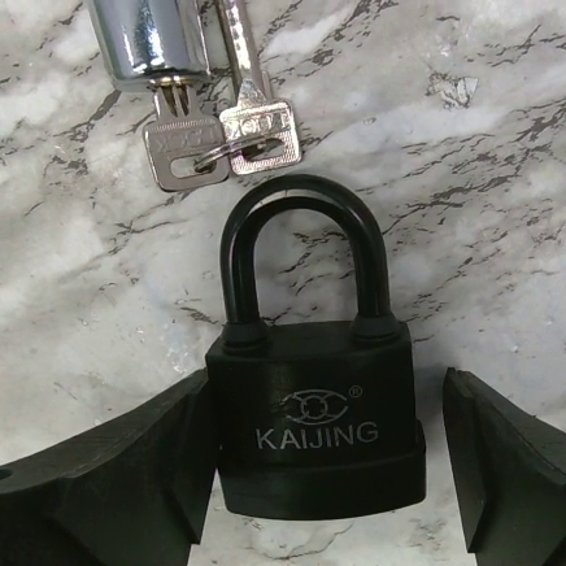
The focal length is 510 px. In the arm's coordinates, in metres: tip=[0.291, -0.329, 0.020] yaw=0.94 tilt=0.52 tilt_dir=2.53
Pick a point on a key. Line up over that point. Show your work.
Key: pixel (258, 123)
Spot straight below the gripper: (334, 382)
Error right in the image ≈ -0.017 m
Error up in the image ≈ 0.071 m
Image right, in the arm's axes = (cos(yaw), sin(yaw)) = (cos(0.94), sin(0.94)) = (0.590, 0.808)
Image up, in the arm's axes = (-sin(yaw), cos(yaw)) = (-0.808, 0.590)
Move = error right × image right + error up × image up = -0.017 × (0.590, 0.808) + 0.071 × (-0.808, 0.590) = (-0.067, 0.028) m
Goal = tip + move = (0.291, -0.329) + (-0.067, 0.028) = (0.224, -0.301) m
Distance to move = √((-0.067)² + 0.028²) = 0.073 m
Already lined up (within 0.02 m)? 0.073 ≥ 0.02, so no
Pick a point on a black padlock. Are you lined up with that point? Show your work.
Black padlock: pixel (322, 438)
Spot straight below the gripper: (334, 382)
Error right in the image ≈ -0.002 m
Error up in the image ≈ -0.003 m
Image right, in the arm's axes = (cos(yaw), sin(yaw)) = (cos(0.94), sin(0.94)) = (0.590, 0.808)
Image up, in the arm's axes = (-sin(yaw), cos(yaw)) = (-0.808, 0.590)
Move = error right × image right + error up × image up = -0.002 × (0.590, 0.808) + (-0.003) × (-0.808, 0.590) = (0.001, -0.003) m
Goal = tip + move = (0.291, -0.329) + (0.001, -0.003) = (0.292, -0.332) m
Distance to move = √(0.001² + (-0.003)²) = 0.003 m
Lined up (within 0.02 m)? 0.003 < 0.02, so yes
